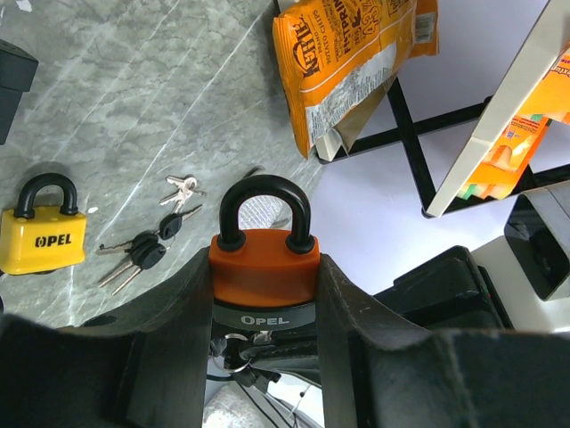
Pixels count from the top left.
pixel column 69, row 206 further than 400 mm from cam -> No.
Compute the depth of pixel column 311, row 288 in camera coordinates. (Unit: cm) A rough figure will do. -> Approx. 13 cm.
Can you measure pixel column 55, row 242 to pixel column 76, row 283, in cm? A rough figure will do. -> Approx. 9 cm.
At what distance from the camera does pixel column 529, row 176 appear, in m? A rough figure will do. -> Approx. 0.54 m.
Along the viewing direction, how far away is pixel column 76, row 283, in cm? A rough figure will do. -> Approx. 30 cm.
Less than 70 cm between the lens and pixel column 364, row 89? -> Yes.
